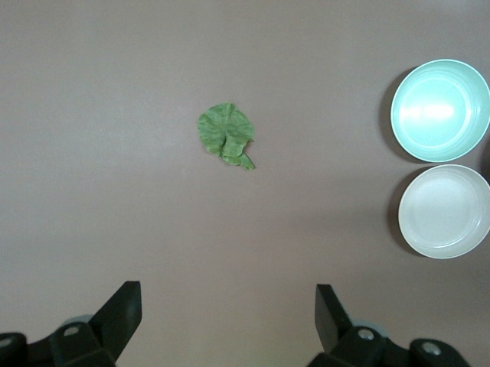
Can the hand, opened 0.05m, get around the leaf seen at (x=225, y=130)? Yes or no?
no

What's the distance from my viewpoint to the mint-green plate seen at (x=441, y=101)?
Its depth is about 59.5cm.

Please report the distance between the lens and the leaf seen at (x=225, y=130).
About 60.4cm.

